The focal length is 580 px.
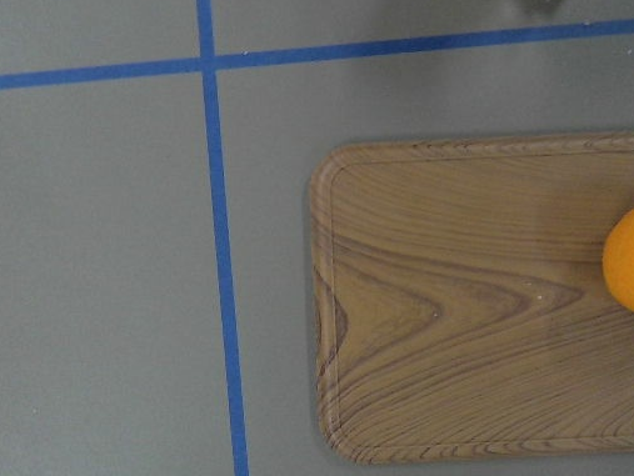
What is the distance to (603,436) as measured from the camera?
40.1 centimetres

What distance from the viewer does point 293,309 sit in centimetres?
41.2

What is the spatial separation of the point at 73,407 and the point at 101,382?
0.090 ft

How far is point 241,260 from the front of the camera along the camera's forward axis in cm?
41.1

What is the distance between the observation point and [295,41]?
0.403 meters

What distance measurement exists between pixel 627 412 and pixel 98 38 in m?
0.448

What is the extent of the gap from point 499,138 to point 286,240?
16.3 centimetres

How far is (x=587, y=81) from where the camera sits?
15.92 inches

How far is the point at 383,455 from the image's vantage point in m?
0.402

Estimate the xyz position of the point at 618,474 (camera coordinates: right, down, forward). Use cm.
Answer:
(21.2, 16.6, 41.5)

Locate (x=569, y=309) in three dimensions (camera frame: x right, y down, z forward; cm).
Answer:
(17.1, 4.8, 39.7)

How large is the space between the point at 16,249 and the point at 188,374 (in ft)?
0.494

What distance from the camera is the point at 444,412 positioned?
400 millimetres

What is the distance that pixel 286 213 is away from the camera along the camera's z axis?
0.409 m

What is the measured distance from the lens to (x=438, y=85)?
405 millimetres

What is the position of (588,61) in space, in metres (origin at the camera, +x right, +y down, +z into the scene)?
(0.190, -0.124, 0.404)

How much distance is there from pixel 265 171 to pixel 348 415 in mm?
178

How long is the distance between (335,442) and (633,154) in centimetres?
28.2
